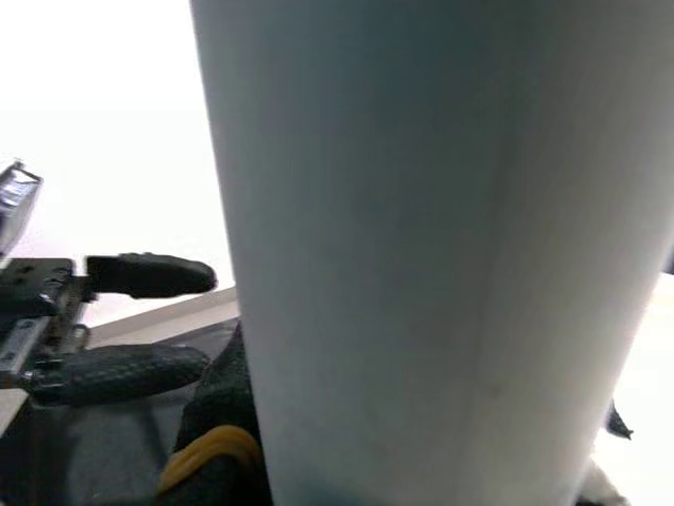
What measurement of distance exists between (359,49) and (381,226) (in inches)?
0.73

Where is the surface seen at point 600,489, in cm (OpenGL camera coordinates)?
(4.1, -3.7, -6.5)

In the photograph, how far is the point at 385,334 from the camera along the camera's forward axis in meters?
0.05

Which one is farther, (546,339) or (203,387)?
(203,387)

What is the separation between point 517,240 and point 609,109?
16 mm

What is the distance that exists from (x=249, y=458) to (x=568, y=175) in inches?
2.32

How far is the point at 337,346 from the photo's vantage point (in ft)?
0.18

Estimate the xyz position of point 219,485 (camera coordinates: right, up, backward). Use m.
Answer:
(-0.017, -0.034, -0.062)

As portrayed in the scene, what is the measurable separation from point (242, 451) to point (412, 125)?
0.05m

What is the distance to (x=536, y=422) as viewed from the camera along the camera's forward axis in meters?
0.06

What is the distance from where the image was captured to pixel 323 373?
0.06 m

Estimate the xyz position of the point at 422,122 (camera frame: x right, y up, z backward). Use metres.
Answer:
(0.009, 0.013, -0.045)

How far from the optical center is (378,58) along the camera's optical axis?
4.3cm

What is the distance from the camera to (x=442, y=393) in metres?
0.05

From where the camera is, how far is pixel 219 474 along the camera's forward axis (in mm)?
62

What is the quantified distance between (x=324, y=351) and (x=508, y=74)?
0.04m

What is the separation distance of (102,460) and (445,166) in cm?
29.8

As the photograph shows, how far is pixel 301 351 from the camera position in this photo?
0.06m

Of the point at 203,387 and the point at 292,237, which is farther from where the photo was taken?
the point at 203,387

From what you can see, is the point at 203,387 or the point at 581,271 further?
the point at 203,387

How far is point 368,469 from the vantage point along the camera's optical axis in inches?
2.40
